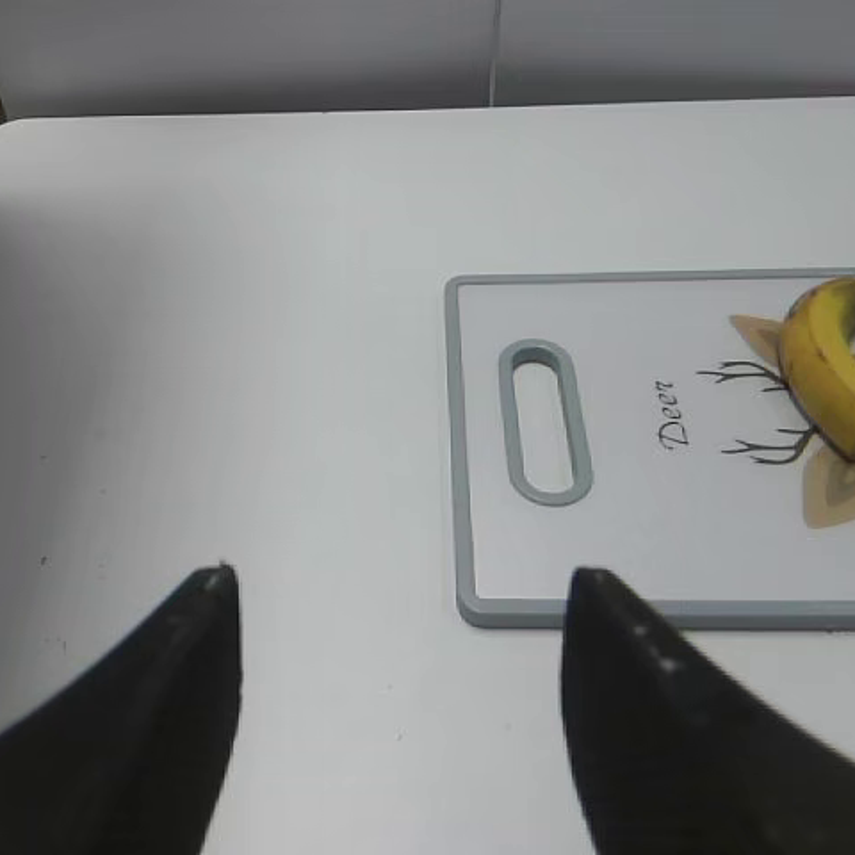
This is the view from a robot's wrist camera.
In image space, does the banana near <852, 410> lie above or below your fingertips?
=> Above.
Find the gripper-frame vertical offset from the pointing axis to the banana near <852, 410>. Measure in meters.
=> Down by 0.076 m.
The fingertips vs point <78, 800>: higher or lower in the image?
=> Higher.
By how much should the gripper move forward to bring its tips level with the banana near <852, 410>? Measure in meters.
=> 0.285 m.
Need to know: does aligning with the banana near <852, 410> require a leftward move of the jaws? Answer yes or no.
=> No.
